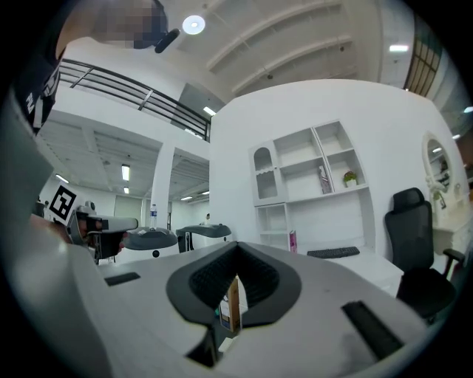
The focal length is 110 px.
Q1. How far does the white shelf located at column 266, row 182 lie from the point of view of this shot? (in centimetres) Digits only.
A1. 106

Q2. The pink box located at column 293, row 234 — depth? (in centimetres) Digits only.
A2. 82

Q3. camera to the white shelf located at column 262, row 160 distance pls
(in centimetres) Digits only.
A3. 117

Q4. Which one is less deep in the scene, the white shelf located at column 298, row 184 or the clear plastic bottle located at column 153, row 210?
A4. clear plastic bottle

